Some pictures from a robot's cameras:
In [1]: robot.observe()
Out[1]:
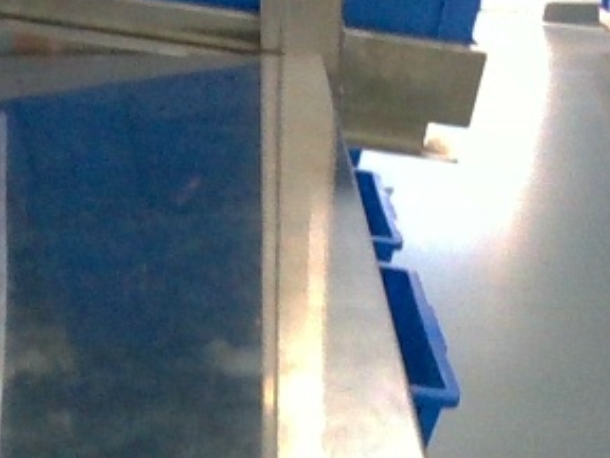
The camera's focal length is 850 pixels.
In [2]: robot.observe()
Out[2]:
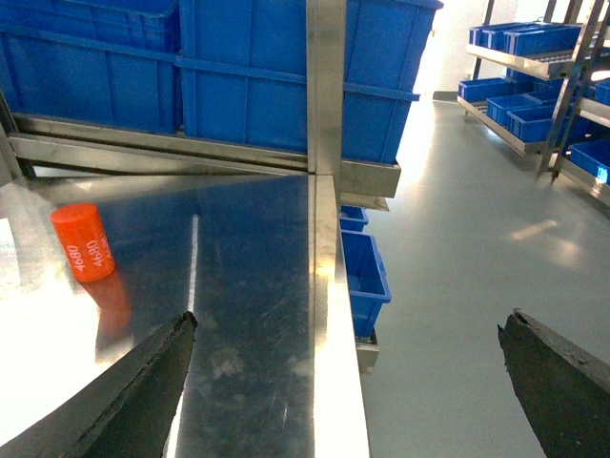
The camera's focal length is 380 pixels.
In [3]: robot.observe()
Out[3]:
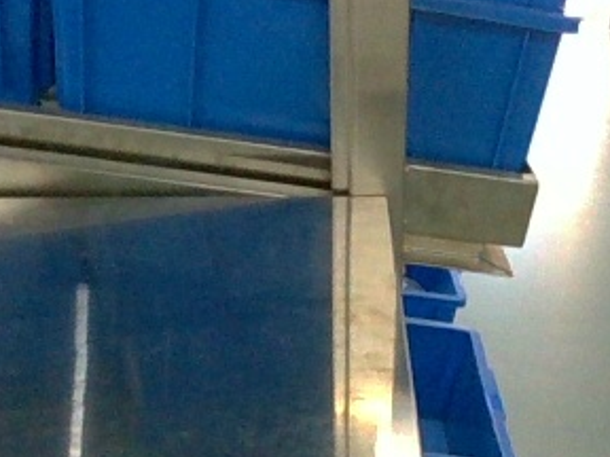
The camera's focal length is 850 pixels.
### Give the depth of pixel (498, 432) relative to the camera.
~108.9 cm

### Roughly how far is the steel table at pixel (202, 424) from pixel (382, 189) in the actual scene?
~34.7 cm

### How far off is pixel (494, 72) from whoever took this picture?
~79.2 cm

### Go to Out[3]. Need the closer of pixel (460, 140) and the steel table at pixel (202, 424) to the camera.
The steel table at pixel (202, 424)

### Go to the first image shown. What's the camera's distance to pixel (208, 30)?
~75.0 cm

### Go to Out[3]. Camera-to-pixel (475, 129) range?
~81.6 cm

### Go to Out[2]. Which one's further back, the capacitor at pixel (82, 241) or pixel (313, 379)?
The capacitor at pixel (82, 241)

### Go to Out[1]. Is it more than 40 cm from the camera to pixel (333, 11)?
Yes

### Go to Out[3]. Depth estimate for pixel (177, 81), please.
~80.9 cm

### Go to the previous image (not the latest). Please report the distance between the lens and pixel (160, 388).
~8.5 cm

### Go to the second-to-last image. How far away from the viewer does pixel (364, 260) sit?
~132.6 cm

